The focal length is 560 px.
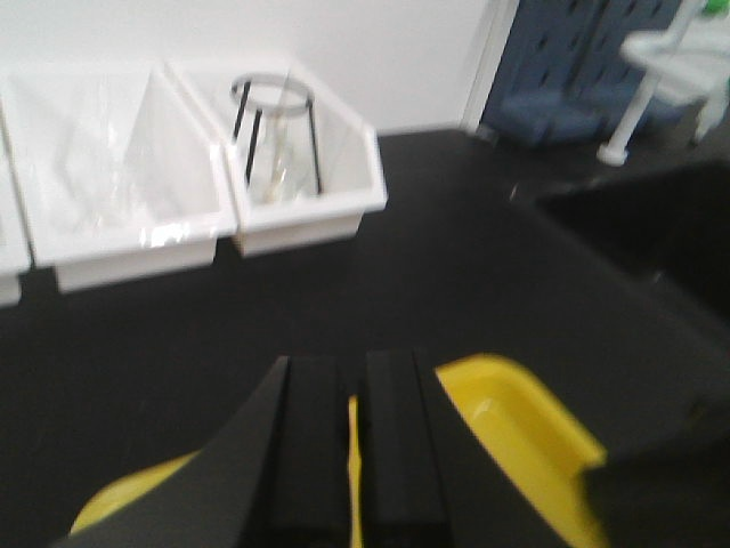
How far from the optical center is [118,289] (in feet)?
1.59

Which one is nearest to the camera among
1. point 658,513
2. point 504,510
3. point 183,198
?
point 504,510

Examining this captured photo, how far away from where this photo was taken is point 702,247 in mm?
1011

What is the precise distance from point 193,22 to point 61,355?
363 millimetres

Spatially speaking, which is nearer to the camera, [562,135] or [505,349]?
[505,349]

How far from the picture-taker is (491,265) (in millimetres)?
610

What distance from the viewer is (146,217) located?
561 mm

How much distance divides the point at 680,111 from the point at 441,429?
1.10 m

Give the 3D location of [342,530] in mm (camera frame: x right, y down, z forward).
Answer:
(-1, 37, 75)

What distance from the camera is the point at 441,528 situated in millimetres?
69

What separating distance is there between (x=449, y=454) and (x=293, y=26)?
0.64 m

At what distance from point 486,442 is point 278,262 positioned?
25.0 cm

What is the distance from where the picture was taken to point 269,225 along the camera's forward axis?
19.99 inches

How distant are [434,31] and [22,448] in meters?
0.66

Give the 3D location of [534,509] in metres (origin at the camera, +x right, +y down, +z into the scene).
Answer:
(0.025, 0.036, 0.079)

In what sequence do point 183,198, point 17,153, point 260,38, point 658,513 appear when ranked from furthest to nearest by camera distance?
point 260,38 → point 183,198 → point 17,153 → point 658,513

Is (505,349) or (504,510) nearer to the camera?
(504,510)

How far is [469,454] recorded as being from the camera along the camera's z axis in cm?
8.2

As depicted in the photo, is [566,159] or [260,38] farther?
[566,159]

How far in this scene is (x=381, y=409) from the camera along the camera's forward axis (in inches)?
3.63

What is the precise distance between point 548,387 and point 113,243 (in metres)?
0.38

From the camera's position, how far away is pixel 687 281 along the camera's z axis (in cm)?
103.3

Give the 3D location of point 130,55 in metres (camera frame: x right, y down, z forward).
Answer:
(-0.229, -0.199, 0.583)
